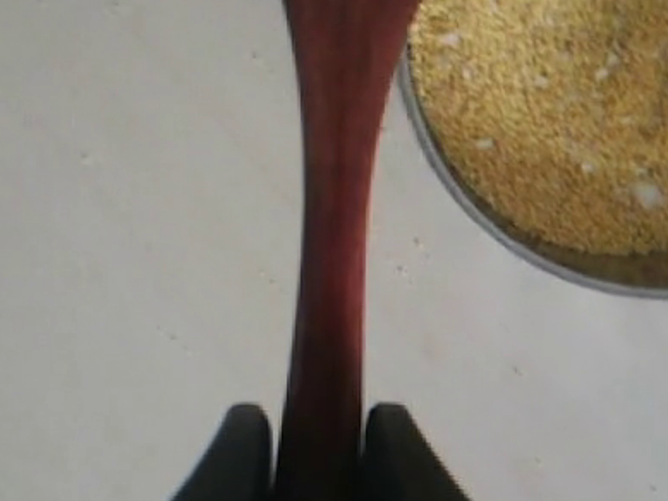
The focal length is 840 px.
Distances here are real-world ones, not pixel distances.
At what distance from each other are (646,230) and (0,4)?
210mm

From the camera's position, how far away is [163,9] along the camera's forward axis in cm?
27.0

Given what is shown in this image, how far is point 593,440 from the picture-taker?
11.51 inches

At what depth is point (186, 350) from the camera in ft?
0.951

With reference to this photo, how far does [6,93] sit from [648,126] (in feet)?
0.651

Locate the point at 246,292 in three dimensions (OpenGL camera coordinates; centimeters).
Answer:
(-3.0, -1.4, -28.6)

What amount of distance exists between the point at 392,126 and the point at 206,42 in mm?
66

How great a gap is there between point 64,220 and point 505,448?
0.169 meters

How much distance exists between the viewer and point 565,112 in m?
0.229

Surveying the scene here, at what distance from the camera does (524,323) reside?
11.26 inches

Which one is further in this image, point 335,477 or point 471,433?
point 471,433

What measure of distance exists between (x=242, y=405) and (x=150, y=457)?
19.7 centimetres

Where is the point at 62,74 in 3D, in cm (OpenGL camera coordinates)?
(-8.8, 5.7, -27.5)

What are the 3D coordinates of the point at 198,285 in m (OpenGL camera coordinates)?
(-0.046, -0.012, -0.286)

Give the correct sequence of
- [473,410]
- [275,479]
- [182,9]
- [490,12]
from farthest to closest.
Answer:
[473,410], [182,9], [490,12], [275,479]

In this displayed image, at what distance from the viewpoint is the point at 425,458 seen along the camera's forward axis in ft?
0.332

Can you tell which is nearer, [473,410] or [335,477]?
[335,477]

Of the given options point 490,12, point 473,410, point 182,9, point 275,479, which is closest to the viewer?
point 275,479

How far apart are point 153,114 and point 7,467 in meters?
0.135

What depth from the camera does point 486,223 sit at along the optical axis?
0.216 m

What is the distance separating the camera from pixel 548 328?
0.286m

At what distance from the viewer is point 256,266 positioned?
0.933 feet
